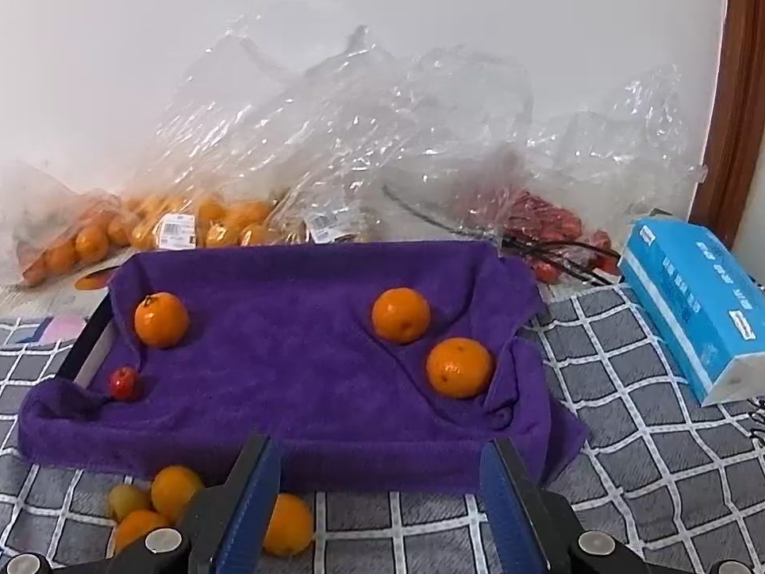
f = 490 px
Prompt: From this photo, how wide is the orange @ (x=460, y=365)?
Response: approx. 1.7 inches

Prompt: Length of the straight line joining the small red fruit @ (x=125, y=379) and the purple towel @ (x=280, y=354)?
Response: approx. 4.5 inches

